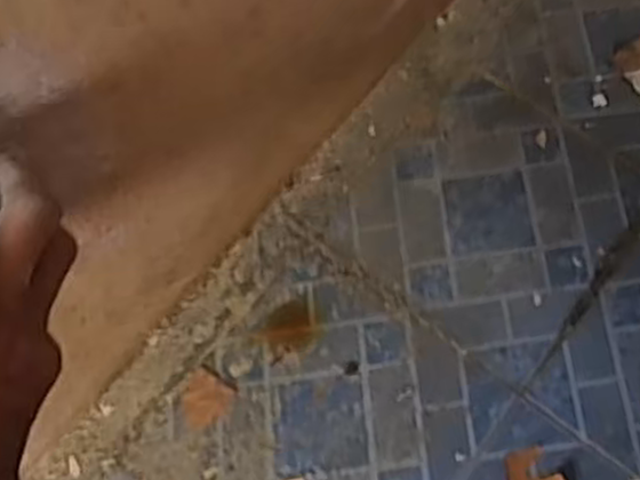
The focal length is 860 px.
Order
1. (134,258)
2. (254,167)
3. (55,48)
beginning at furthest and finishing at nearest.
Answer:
(254,167)
(134,258)
(55,48)

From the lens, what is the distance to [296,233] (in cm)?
67.8

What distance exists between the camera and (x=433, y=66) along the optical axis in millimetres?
718

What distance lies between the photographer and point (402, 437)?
610 millimetres

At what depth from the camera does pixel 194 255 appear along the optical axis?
2.108 feet

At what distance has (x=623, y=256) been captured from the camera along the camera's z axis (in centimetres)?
63.1

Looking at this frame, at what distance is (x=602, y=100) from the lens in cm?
68.1

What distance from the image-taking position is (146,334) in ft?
2.142

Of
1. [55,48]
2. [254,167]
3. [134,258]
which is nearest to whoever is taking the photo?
[55,48]

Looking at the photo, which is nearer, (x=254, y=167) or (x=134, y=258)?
(x=134, y=258)

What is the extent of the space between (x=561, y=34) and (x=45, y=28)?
1.483 ft

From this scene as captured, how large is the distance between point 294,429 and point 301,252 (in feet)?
0.430

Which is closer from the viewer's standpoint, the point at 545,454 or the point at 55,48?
the point at 55,48

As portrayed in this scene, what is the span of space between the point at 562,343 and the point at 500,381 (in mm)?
54

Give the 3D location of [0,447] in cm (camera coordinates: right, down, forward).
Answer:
(-12.0, 7.9, 36.6)

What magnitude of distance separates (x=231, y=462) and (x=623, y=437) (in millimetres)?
269

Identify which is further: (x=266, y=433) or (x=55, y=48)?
(x=266, y=433)

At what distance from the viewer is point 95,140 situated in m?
0.479

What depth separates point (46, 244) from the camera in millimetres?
388

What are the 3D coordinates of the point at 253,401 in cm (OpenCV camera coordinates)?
(-4.4, 11.2, 63.6)

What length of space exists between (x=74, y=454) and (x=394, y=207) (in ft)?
0.926

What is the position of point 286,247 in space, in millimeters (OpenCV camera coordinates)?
(-23, 5, 676)

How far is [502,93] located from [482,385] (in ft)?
0.793
